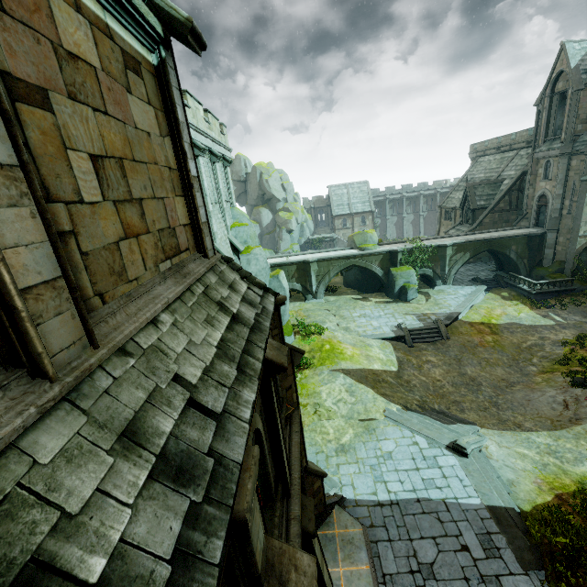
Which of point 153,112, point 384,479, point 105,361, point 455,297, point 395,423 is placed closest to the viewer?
point 105,361

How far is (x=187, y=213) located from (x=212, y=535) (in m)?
5.20

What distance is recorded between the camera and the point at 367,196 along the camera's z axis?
62031 millimetres

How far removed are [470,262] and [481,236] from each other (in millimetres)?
7697

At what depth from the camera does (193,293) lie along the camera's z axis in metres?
4.77

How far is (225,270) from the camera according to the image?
6.62m

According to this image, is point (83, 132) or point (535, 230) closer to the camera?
point (83, 132)

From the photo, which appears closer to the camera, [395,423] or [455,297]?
[395,423]

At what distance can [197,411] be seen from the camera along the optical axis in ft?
10.3

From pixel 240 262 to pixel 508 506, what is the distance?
1745 centimetres

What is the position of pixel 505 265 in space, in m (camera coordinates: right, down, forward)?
(24.94, -3.29, 34.47)

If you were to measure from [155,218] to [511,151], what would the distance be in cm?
5153

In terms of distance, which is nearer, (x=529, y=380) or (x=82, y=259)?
(x=82, y=259)

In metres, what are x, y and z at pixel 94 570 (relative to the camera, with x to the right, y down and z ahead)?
(-1.17, 1.63, 1.72)

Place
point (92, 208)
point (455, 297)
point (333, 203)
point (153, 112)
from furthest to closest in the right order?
point (333, 203)
point (455, 297)
point (153, 112)
point (92, 208)

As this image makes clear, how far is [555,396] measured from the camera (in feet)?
54.8

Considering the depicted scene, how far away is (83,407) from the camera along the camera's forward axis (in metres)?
2.29

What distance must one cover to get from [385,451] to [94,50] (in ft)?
52.6

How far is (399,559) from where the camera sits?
9.79m

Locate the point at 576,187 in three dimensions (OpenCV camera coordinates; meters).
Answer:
(27.08, -10.14, 28.09)

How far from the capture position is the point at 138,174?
417 centimetres

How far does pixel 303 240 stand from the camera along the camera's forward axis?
62.4 m

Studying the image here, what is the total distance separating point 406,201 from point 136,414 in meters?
71.1
